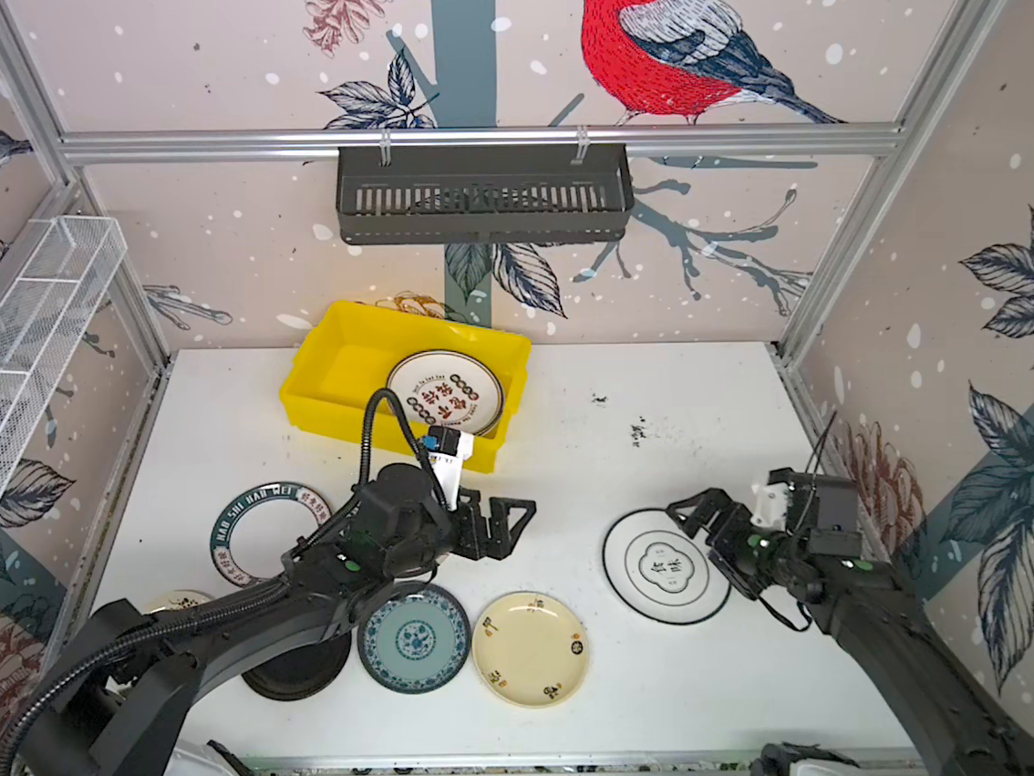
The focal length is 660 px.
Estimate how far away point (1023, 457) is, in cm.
76.3
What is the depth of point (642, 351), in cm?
125.5
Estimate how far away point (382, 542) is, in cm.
64.7
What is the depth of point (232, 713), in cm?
84.4
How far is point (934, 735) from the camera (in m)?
0.462
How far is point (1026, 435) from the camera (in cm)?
75.7
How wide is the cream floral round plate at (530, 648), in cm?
15.8
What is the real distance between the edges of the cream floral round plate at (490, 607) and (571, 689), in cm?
14.3
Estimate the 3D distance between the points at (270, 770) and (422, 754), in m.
0.188
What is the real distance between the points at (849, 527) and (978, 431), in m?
0.326
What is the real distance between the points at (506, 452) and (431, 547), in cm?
41.4
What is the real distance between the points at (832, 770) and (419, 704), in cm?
44.8
